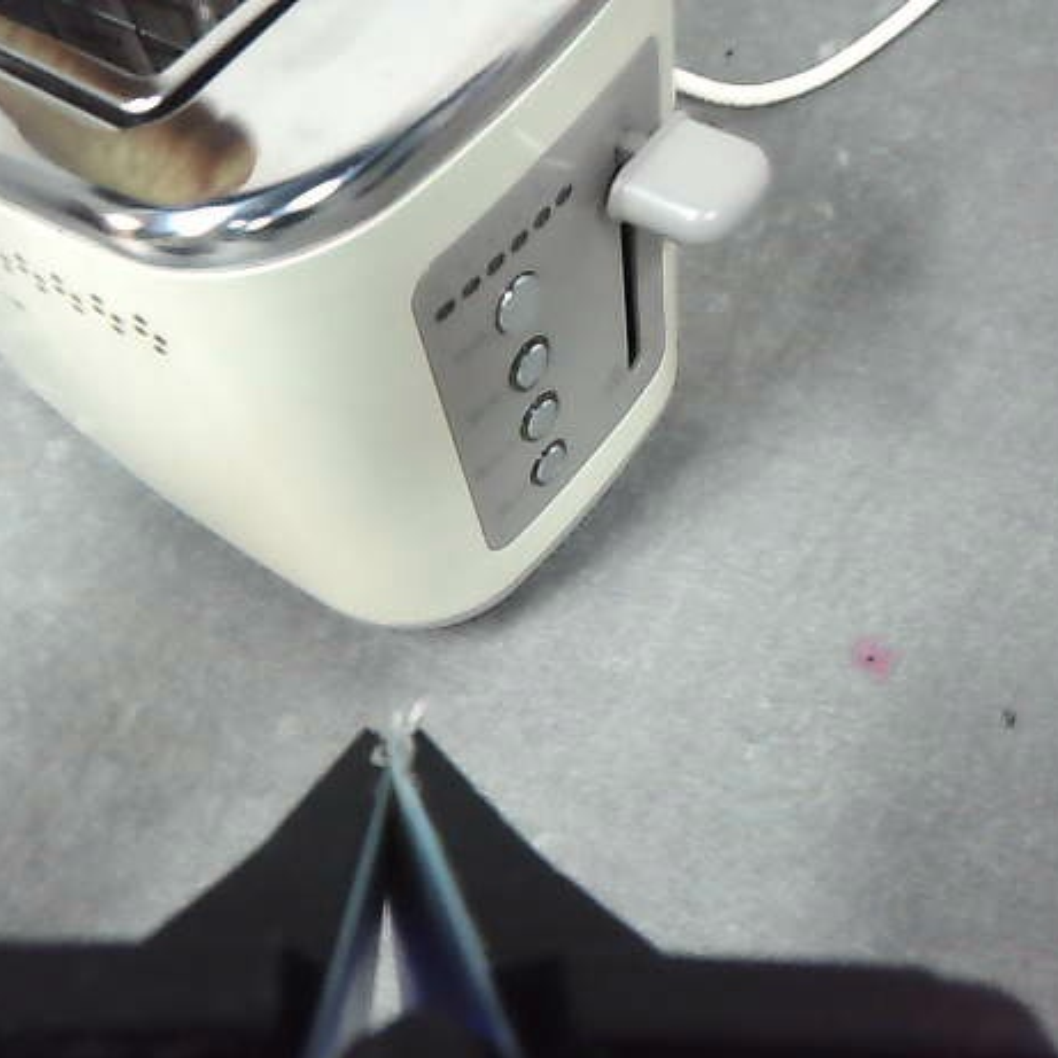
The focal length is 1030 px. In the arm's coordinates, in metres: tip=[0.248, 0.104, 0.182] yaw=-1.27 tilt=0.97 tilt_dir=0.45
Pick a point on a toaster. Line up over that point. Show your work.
Toaster: pixel (329, 258)
Where the gripper would land: (538, 997)
Gap right in the image ~ -0.016 m
Gap up in the image ~ 0.097 m
Image right, in the arm's axes = (cos(yaw), sin(yaw)) = (cos(-1.27), sin(-1.27)) = (0.296, -0.955)
Image up, in the arm's axes = (-sin(yaw), cos(yaw)) = (0.955, 0.296)
Move = gap right * image right + gap up * image up = -0.016 * (0.296, -0.955) + 0.097 * (0.955, 0.296) = (0.088, 0.044) m
New position = tip + move = (0.248, 0.104) + (0.088, 0.044) = (0.336, 0.148) m
Length of the move = sqrt(0.088**2 + 0.044**2) = 0.098 m
Lined up before moving (within 0.02 m)? 0.098 >= 0.02, so no
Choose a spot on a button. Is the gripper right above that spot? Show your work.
Button: pixel (517, 310)
Where the gripper would land: (538, 997)
Gap right in the image ~ 0.015 m, after correcting for the viewing angle (in raw pixels, the point is left of the landing spot)
Gap up in the image ~ 0.120 m
Image right, in the arm's axes = (cos(yaw), sin(yaw)) = (cos(-1.27), sin(-1.27)) = (0.296, -0.955)
Image up, in the arm's axes = (-sin(yaw), cos(yaw)) = (0.955, 0.296)
Move = gap right * image right + gap up * image up = 0.015 * (0.296, -0.955) + 0.120 * (0.955, 0.296) = (0.119, 0.021) m
New position = tip + move = (0.248, 0.104) + (0.119, 0.021) = (0.367, 0.125) m
Length of the move = sqrt(0.119**2 + 0.021**2) = 0.121 m
Lined up (within 0.02 m)? 0.121 >= 0.02, so no
